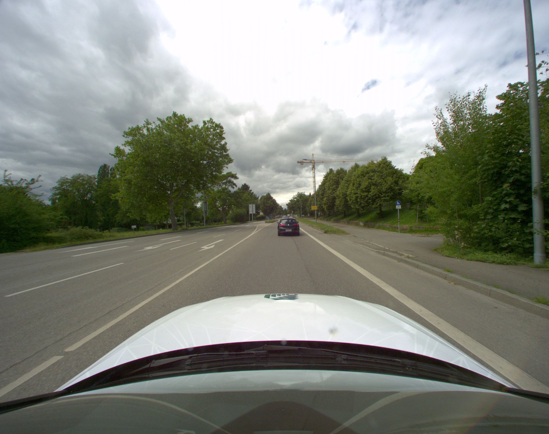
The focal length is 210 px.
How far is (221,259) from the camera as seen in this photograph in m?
7.48

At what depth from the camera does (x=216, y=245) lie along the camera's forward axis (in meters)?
11.6

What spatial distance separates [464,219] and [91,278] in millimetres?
11908

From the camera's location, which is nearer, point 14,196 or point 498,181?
point 498,181

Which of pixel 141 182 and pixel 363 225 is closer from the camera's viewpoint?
pixel 141 182

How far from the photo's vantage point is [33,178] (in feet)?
43.4

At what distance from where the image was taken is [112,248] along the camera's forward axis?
1117cm

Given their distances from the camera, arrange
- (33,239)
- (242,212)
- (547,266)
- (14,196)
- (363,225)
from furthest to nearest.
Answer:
1. (242,212)
2. (363,225)
3. (33,239)
4. (14,196)
5. (547,266)

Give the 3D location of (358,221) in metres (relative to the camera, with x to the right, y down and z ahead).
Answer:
(12.44, 0.89, 31.69)

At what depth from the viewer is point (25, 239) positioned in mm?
13753

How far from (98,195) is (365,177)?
317ft

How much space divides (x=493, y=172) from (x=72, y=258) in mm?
15254

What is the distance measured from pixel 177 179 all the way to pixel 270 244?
56.4ft

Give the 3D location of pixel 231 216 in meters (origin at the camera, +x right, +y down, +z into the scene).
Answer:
(-11.90, 0.12, 52.59)

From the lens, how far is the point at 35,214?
47.3ft

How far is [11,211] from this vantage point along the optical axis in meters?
13.2

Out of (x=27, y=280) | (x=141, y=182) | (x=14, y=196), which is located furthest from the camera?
(x=141, y=182)

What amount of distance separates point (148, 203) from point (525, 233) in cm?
3156

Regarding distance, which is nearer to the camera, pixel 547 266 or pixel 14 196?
pixel 547 266

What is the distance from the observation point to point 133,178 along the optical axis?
22.4 meters

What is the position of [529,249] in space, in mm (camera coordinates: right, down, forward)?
(6816, 889, 5575)

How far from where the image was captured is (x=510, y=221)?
19.0ft

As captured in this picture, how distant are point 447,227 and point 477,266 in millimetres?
2861
